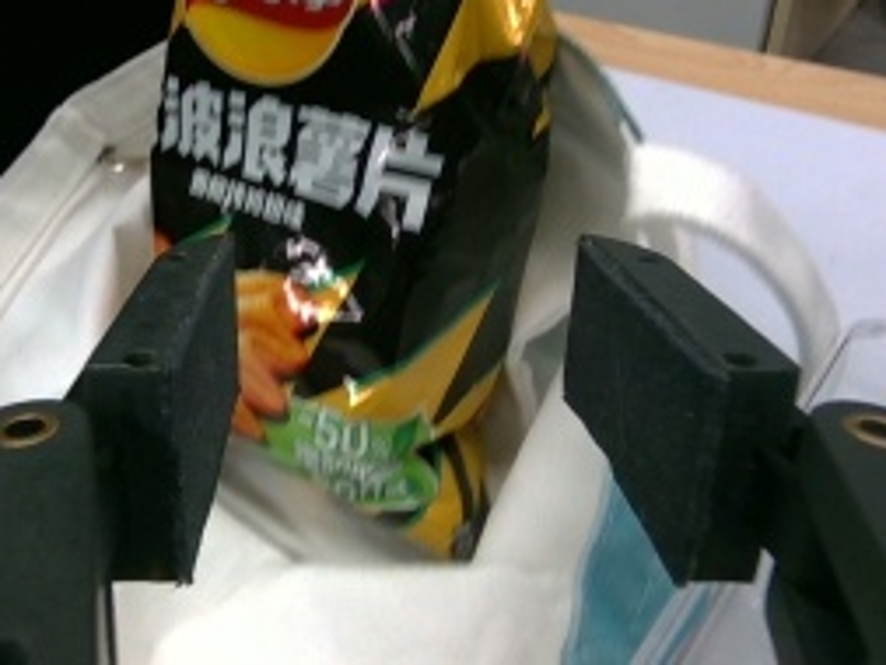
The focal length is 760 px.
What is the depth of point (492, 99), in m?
0.188
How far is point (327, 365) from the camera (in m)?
0.204
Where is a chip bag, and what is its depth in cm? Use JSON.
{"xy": [351, 148], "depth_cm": 19.7}
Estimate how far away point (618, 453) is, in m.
0.089
